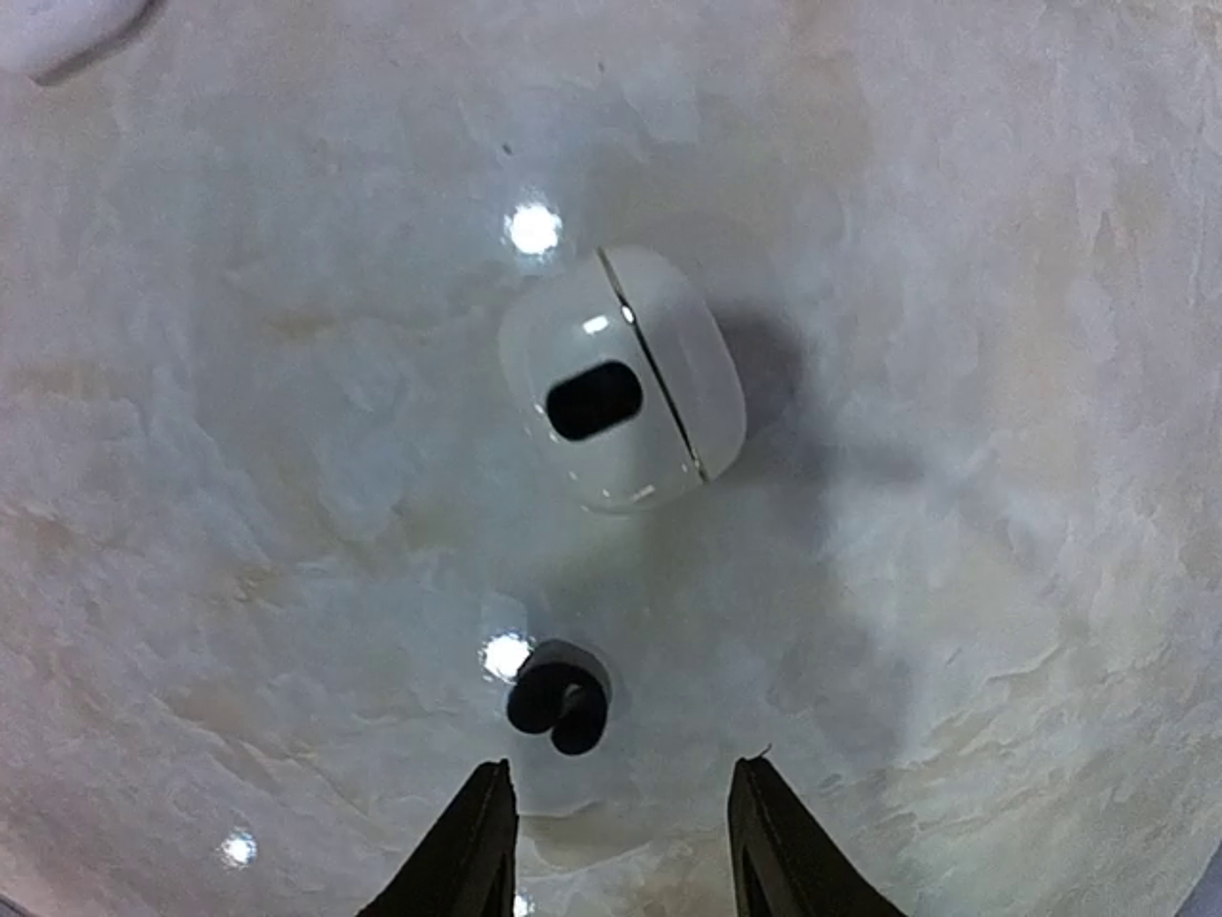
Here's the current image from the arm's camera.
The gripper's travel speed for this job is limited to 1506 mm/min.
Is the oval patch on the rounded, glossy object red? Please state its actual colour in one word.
Black

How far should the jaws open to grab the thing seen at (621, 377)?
0.044 m

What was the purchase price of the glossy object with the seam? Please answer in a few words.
The photo cannot show that.

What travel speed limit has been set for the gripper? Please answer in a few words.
1506 mm/min

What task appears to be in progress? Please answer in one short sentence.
The gripper appears to be positioned to pick up a small object from the surface.

